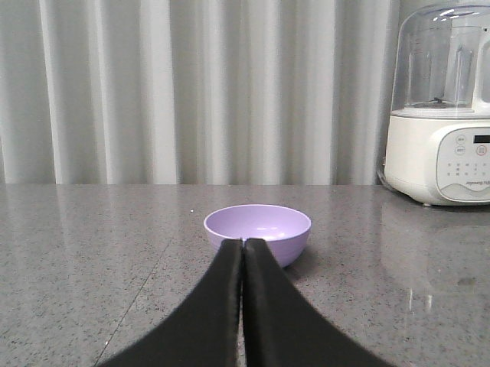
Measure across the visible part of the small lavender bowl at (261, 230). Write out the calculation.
Physical span ≈ 13.2 cm
Edge pixels: (206, 216), (306, 242)
Apparent span = √((306 − 206)² + (242 − 216)²) = 103 px
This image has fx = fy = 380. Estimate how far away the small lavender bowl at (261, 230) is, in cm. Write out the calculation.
Depth = focal length × physical span / apparent span = 380 × 13.2 / 103 = 48.7 cm
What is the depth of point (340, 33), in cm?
83.8
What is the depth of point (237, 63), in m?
0.869
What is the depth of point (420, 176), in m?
0.691
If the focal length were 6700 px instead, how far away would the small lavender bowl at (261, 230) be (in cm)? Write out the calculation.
Depth = focal length × physical span / apparent span = 6700 × 13.2 / 103 = 858.6 cm
